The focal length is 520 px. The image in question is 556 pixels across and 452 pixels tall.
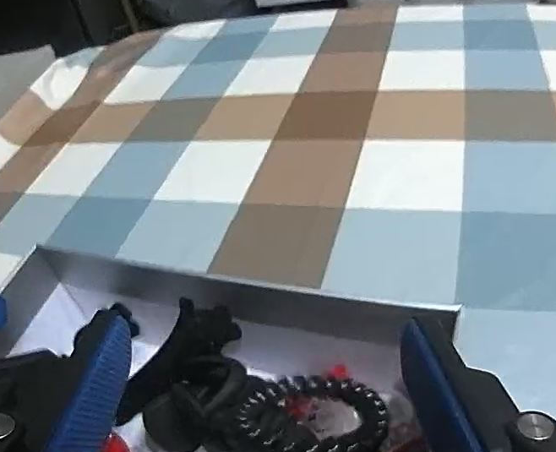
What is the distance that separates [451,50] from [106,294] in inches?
12.71

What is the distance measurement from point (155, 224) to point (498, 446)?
0.266 m

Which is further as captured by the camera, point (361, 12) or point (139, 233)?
point (361, 12)

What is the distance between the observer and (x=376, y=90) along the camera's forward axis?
36.5cm

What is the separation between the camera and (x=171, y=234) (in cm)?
30.0

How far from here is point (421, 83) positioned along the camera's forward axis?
14.22 inches

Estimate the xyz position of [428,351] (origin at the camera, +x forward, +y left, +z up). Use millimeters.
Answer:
(97, -29, -25)

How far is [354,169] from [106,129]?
224 mm

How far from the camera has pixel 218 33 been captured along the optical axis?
1.695ft

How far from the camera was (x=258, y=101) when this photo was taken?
0.389m

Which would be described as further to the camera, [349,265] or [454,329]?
[349,265]

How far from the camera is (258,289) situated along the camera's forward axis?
0.571 ft

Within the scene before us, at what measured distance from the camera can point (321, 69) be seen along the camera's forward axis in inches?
16.06

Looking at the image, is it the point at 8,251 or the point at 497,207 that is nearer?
the point at 497,207

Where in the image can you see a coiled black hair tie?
[313,422]

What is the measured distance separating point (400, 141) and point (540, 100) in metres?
0.106

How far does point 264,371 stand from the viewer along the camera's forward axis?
0.212 metres

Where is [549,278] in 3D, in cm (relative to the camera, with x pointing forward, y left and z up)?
(21.7, -12.5, -2.6)
